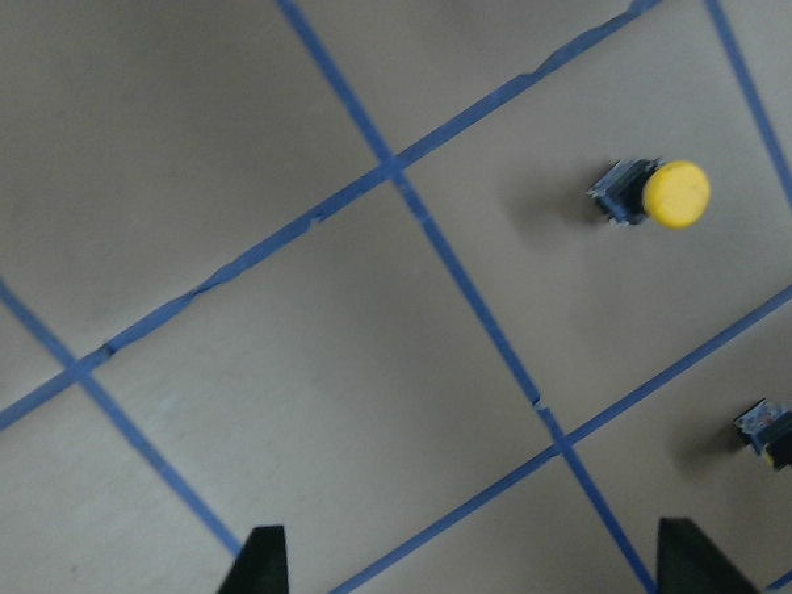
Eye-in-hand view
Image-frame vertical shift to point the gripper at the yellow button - Up.
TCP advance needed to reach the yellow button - 0.190 metres.
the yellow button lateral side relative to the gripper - Right.
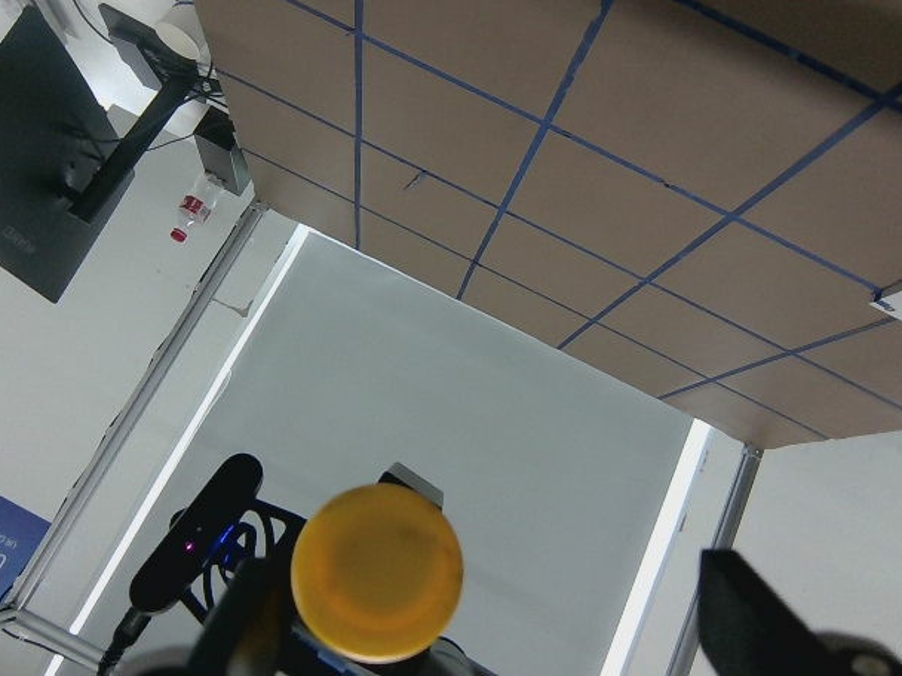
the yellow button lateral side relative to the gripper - Left.
